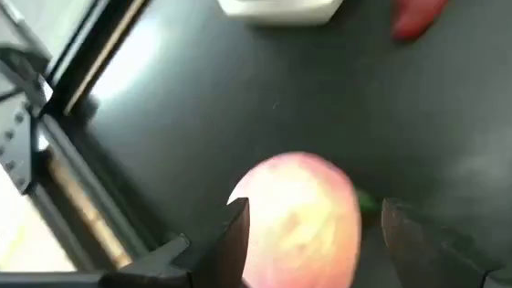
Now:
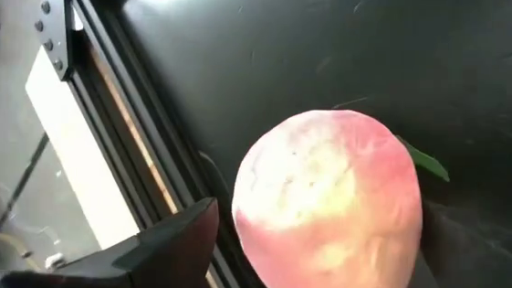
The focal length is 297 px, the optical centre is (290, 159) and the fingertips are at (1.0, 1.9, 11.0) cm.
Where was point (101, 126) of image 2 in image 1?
[62, 222]
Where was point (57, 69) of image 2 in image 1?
[19, 184]
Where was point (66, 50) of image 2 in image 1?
[29, 167]
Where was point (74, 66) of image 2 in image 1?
[37, 179]
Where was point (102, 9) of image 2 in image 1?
[67, 130]
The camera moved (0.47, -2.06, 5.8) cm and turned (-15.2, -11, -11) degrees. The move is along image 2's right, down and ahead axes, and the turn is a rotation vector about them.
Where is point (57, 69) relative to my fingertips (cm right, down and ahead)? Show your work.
In image 1: (19, 184)
Lens distortion: small
Without the rotation = (19, 184) rotated by (15.2, 11, 11) degrees = (109, 65)
Shift in x = 109 - 57 = 52 px
Pixels from centre = 109 - 290 = -181 px
Depth = (focal length * move right - pixels from centre * move ahead) / shift = (297 * 0.47 - (-181) * 5.8) / 52 = (139.59 - (-1049.8)) / 52 = 1189.39 / 52 = 22.9 cm
Right of the camera ~ -18.2 cm
Down from the camera ~ -7.1 cm
Offset = (right, down, depth) - fingertips = (-18.2, -7.1, 22.9) - (1.0, 1.9, 11.0) = (-19.2, -9.0, 11.9) cm
Would the fingertips close on that exact spot? no
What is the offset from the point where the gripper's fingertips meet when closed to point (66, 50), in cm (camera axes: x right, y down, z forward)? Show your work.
In image 1: (29, 167)
Lens distortion: small
Without the rotation = (29, 167) rotated by (15.2, 11, 11) degrees = (117, 50)
Shift in x = 117 - 66 = 51 px
Pixels from centre = 117 - 290 = -173 px
Depth = (focal length * move right - pixels from centre * move ahead) / shift = (297 * 0.47 - (-173) * 5.8) / 51 = (139.59 - (-1003.4)) / 51 = 1142.99 / 51 = 22.4 cm
Right of the camera ~ -17.2 cm
Down from the camera ~ -8.3 cm
Offset = (right, down, depth) - fingertips = (-17.2, -8.3, 22.4) - (1.0, 1.9, 11.0) = (-18.2, -10.2, 11.4) cm
Would the fingertips close on that exact spot? no
